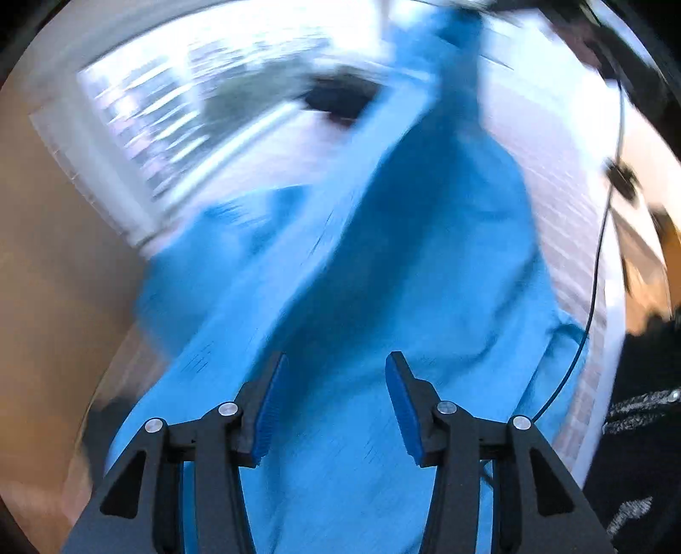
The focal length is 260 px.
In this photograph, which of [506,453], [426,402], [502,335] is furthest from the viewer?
[502,335]

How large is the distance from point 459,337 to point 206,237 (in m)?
0.31

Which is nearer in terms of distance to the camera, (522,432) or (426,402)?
(522,432)

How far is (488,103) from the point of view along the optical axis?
1.523 feet

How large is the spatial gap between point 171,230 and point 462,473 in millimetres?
421

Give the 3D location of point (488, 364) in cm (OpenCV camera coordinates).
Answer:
(14.0, 7.1, 20.6)

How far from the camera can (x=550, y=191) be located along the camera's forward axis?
12.73 inches

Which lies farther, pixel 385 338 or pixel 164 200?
pixel 164 200

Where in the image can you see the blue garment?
[383,277]

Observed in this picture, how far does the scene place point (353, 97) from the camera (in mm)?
362

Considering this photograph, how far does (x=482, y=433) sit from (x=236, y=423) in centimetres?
8.0

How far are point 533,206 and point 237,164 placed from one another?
1.579 ft

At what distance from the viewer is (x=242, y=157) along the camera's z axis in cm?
38.3

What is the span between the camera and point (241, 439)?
66mm

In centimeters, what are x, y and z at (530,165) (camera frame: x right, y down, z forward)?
(36.2, -23.0, 35.3)

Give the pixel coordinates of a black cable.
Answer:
[596,264]

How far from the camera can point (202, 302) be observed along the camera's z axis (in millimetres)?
265

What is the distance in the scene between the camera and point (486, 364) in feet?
0.68

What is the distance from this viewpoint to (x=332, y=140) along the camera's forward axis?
15.28 inches
